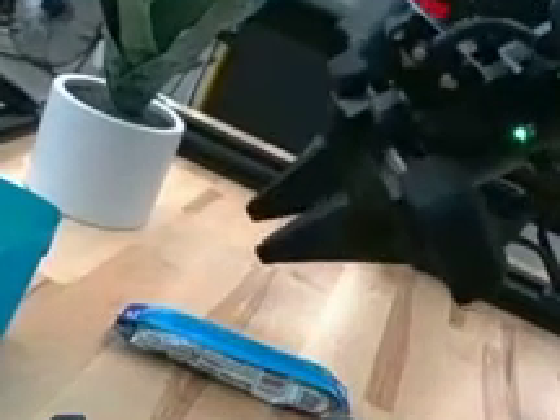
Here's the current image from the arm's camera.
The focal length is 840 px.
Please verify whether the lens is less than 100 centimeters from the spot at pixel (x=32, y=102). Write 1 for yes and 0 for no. 1
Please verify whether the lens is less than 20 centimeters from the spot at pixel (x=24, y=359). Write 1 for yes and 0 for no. 0
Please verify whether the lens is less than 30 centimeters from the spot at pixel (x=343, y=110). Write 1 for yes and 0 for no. 0
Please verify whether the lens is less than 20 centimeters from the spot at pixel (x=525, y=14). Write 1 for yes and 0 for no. 0
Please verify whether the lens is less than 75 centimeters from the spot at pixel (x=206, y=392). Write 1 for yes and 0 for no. 1
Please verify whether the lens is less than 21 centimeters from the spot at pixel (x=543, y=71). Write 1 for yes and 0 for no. 0
